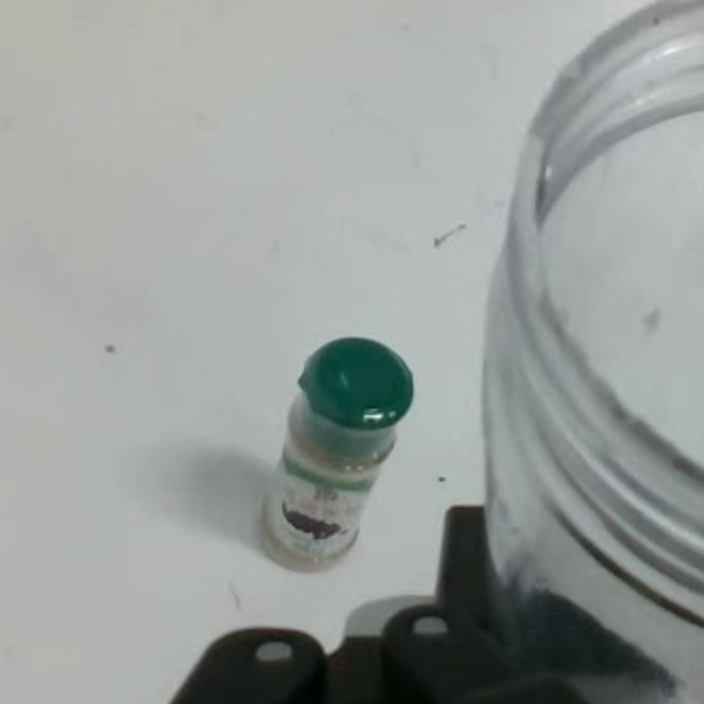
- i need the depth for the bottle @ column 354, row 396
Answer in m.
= 0.422
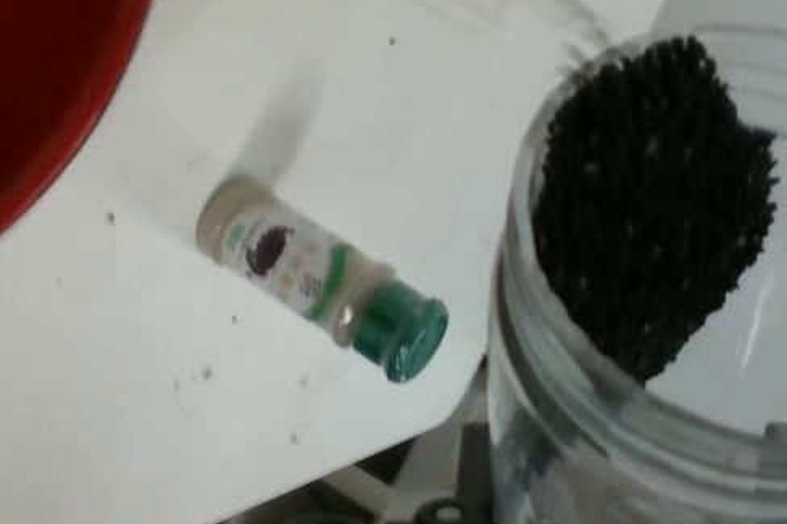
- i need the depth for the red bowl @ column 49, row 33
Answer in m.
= 0.225
